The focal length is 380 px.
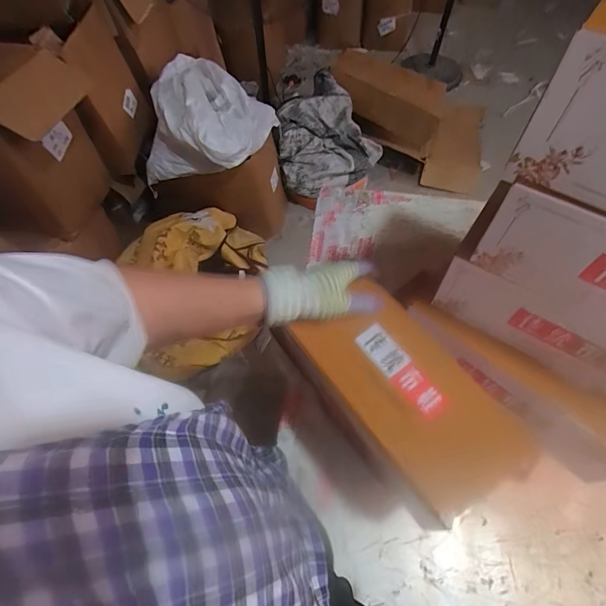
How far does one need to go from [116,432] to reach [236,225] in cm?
150.7

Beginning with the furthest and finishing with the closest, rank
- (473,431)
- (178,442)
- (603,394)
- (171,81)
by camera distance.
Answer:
(171,81), (473,431), (603,394), (178,442)

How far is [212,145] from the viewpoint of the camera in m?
1.22

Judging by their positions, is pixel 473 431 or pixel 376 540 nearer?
pixel 473 431

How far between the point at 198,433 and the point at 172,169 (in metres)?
1.30

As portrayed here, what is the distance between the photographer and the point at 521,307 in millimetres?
403

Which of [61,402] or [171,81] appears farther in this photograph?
[171,81]

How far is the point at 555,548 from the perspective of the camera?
0.53m

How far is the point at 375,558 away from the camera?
1.747 ft

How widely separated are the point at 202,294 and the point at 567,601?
0.62m

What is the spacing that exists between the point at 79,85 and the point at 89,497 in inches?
47.61

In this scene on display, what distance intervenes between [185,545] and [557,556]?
571mm

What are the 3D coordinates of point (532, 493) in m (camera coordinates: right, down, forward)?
(0.341, 0.283, 0.559)

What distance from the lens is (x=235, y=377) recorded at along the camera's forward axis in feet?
5.12

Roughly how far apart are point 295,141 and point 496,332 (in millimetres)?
1553

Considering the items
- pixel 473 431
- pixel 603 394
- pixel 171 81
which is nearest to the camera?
pixel 603 394

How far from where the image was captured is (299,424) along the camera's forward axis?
62.3cm

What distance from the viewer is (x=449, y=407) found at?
501 millimetres

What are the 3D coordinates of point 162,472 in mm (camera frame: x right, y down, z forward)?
(-82, 98, 219)

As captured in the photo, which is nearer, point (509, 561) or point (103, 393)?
point (103, 393)

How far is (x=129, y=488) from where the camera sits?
199 millimetres

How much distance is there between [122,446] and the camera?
209 mm

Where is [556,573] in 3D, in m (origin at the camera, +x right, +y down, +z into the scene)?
(0.348, 0.372, 0.518)
